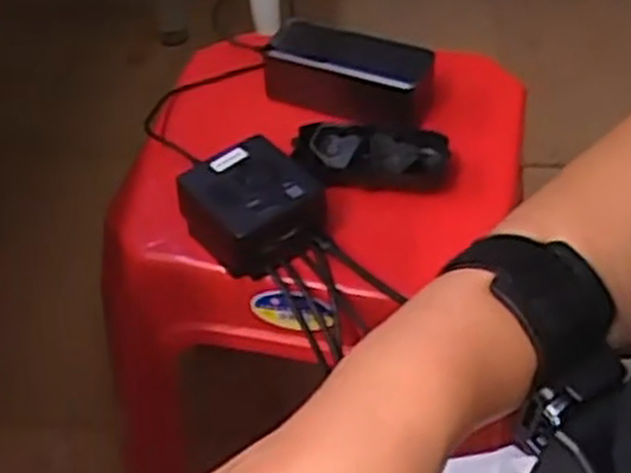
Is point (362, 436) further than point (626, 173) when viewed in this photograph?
No

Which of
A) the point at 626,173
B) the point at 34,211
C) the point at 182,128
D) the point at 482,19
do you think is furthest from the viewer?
the point at 482,19

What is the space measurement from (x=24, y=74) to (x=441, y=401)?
122.3 cm

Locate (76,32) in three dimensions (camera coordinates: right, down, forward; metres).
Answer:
(-0.367, -0.314, 1.346)

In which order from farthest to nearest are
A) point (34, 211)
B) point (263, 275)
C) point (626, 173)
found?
point (34, 211) > point (263, 275) > point (626, 173)

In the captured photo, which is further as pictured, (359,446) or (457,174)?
(457,174)

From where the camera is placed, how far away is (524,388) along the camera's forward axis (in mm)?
311

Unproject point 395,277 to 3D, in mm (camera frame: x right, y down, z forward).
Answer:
(57, 29, 648)

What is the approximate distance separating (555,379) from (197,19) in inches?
46.52

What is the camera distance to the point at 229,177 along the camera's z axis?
1.966 ft

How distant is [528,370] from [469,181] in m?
0.367

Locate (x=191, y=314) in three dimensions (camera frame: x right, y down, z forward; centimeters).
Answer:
(-8.8, 5.5, 63.7)

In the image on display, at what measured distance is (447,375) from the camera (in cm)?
29.1

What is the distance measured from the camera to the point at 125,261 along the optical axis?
0.628 meters

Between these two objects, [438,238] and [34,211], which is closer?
[438,238]

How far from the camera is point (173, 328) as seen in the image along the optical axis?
2.135 feet

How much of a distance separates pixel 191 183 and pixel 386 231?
0.478 feet

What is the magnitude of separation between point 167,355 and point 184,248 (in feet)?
0.335

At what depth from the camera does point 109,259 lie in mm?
642

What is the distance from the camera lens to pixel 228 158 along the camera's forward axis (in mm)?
606

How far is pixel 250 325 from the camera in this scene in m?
0.634

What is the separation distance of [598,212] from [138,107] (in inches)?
48.20

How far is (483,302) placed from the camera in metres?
0.310
